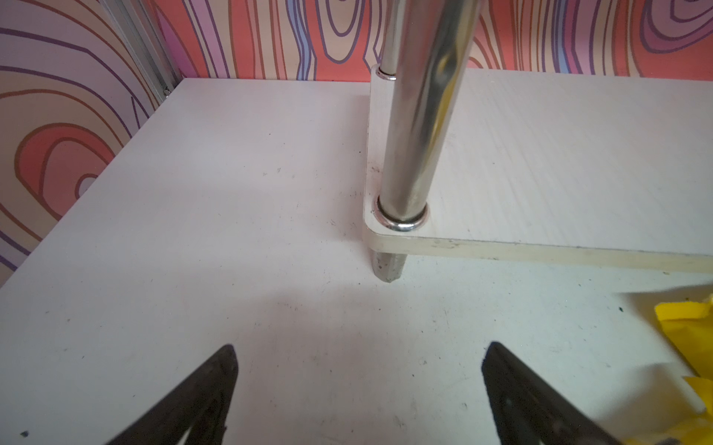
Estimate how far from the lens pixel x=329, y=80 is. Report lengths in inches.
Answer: 15.9 in
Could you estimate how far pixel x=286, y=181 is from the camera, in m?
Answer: 0.243 m
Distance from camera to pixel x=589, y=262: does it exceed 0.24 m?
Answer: No
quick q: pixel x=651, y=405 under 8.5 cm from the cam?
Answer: No
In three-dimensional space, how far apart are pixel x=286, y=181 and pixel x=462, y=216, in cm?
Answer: 16.8 cm
